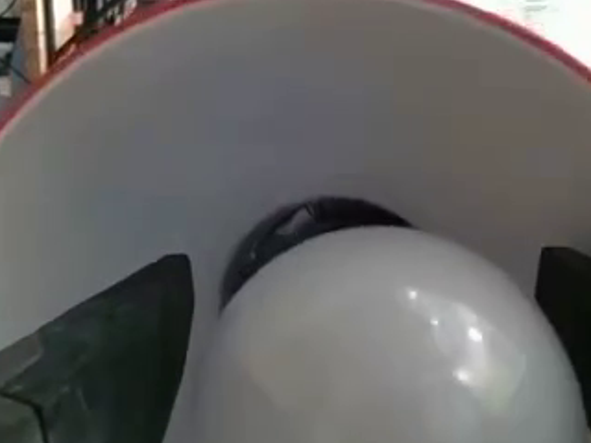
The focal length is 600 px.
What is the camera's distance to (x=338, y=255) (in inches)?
3.38

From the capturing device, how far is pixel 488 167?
4.04 inches

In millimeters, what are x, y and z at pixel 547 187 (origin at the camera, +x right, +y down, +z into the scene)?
(40, -6, 95)

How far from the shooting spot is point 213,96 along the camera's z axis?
3.91 inches

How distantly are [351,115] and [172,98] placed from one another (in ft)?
0.103

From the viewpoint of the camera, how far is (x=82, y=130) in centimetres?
9.4

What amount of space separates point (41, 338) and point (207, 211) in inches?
2.05

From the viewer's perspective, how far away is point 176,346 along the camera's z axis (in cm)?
9.7

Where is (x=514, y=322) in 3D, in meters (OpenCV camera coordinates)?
(0.029, 0.013, 0.080)

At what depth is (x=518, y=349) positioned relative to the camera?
0.077m

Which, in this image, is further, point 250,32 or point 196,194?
point 196,194

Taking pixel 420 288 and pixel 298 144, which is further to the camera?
pixel 298 144

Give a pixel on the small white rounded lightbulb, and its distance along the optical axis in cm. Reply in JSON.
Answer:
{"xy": [383, 347], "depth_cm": 7.7}

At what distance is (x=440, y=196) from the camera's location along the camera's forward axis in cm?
11.4

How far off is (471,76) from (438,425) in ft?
0.166

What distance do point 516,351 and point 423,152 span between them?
4.4 centimetres

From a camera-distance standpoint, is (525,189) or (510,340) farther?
(525,189)

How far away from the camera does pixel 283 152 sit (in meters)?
0.116
